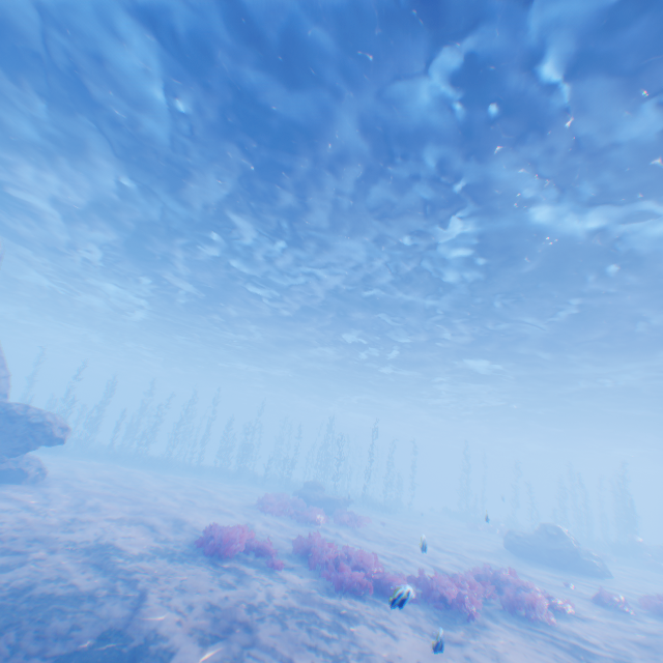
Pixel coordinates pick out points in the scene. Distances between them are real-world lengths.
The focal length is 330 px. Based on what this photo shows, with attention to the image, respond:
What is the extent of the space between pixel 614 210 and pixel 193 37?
1412 cm

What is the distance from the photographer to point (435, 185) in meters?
11.8

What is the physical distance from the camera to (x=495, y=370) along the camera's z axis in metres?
27.9

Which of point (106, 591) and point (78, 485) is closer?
point (106, 591)

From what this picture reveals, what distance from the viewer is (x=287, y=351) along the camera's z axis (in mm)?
33750

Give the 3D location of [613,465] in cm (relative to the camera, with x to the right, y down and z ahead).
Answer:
(5604, 2663, 6581)

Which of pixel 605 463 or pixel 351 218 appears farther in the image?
pixel 605 463

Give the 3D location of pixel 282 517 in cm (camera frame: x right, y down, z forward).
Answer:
(-261, 985, 1756)

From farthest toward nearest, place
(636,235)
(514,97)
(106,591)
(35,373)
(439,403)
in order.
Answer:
(439,403) → (35,373) → (636,235) → (514,97) → (106,591)

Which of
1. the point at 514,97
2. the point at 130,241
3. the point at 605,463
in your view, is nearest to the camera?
the point at 514,97

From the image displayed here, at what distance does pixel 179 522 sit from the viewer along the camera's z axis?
12555mm

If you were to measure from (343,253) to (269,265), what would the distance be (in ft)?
15.5

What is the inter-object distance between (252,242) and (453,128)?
420 inches

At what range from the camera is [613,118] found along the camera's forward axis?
345 inches

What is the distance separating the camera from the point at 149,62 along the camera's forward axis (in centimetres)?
958

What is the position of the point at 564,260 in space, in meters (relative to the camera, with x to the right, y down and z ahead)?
(9.89, -3.02, 14.10)

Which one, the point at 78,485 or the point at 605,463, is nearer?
the point at 78,485

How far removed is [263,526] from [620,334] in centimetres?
2158

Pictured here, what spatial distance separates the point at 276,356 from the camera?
119 feet

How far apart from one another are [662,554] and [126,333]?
53779mm

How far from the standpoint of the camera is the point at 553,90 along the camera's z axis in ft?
27.6

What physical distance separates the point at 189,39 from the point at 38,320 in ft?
149

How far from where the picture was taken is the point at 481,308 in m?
19.0
